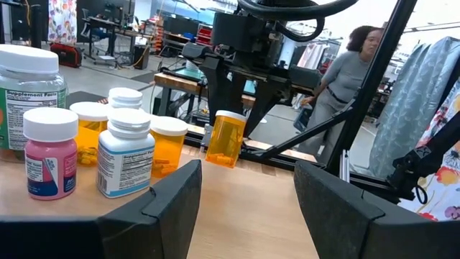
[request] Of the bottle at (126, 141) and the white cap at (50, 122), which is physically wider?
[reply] The bottle
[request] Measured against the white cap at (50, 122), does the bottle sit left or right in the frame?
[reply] Right
